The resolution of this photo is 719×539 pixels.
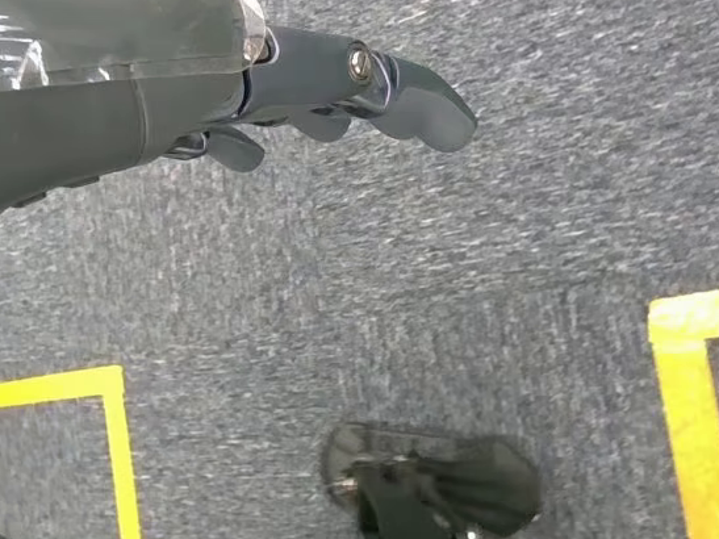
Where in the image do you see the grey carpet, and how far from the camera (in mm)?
(505, 191), 443 mm

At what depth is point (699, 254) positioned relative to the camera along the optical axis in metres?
0.394

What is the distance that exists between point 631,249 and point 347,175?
0.228 m

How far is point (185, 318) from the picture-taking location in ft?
1.878

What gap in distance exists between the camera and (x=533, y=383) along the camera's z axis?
1.451 ft

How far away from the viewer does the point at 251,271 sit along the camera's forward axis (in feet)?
1.759

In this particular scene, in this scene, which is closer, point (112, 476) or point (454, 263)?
point (454, 263)

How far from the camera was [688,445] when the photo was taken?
0.404 meters

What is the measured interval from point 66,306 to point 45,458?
201 mm

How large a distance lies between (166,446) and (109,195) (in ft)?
0.914

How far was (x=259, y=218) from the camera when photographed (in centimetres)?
52.9

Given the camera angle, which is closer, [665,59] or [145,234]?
[665,59]

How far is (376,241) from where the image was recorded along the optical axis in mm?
486

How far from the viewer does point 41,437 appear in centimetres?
67.7

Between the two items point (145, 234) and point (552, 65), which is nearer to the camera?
point (552, 65)

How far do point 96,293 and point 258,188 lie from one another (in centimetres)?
24.4

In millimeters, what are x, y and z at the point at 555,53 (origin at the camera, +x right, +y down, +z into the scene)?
(143, -158, 423)

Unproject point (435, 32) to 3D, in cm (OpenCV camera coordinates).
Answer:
(6.0, -19.0, 45.7)
